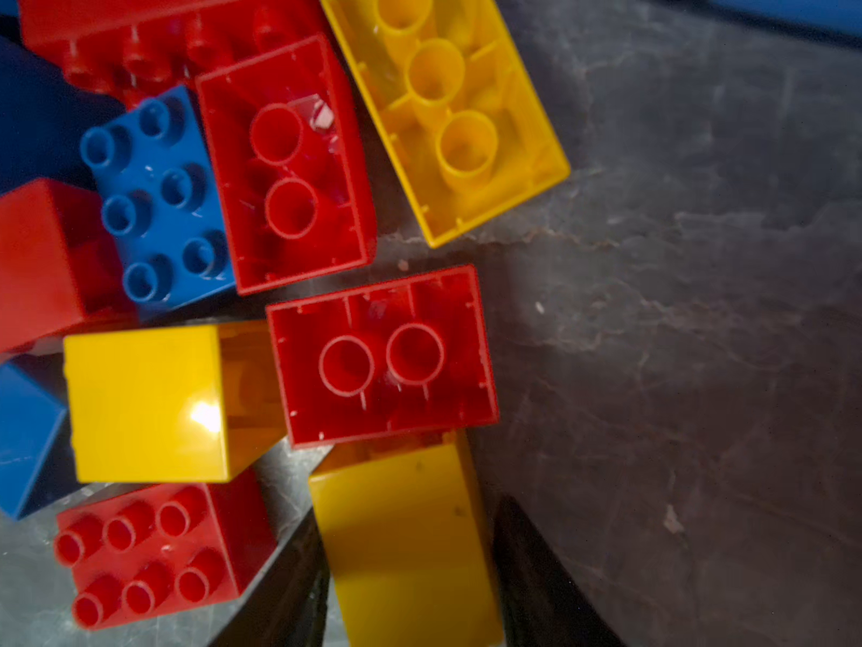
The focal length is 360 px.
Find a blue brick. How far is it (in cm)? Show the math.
Location: (144, 153)
Edges: (103, 222), (215, 186)
Span in pixels = sqrt((215 - 103)**2 + (222 - 186)**2) = 118 px
Real span ~ 2.9 cm
Distance from the camera = focal length * real span / span in pixels = 360 * 2.9 / 118 = 8.8 cm
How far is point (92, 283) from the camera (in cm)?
8.5
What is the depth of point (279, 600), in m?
0.064
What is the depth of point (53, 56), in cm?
8.3
